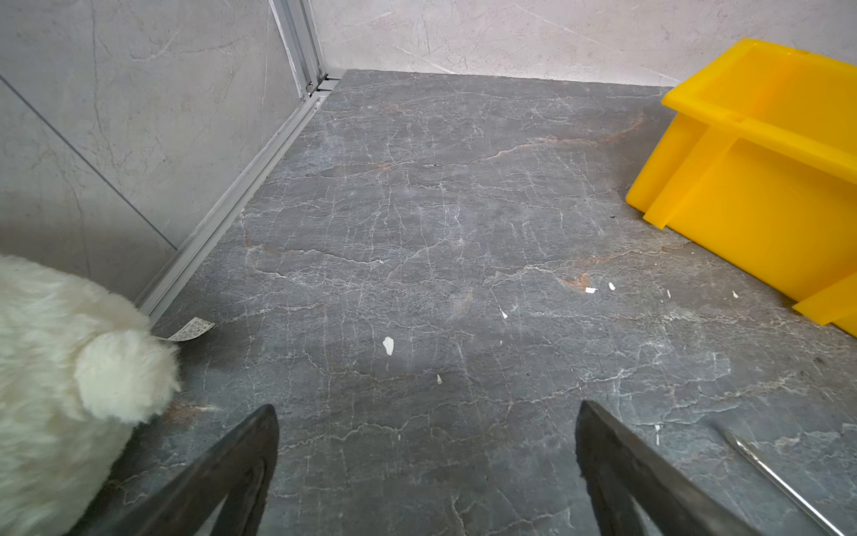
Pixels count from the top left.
What's the left-right and up-down distance between where the gripper is pointing and the white plush toy? In cm, please.
Answer:
left: 13 / up: 0
What planar nudge makes the fingers point straight at the bin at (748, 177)? In cm, please.
Answer:
right: 18 / up: 5
How far away along the pointing direction is the white plush toy from the gripper fingertips? In cm, please. Leave out the unit.
Answer:
2
What's the approach distance from the fingertips to the bin? In cm, please. Leave out the unit.
Answer:
10
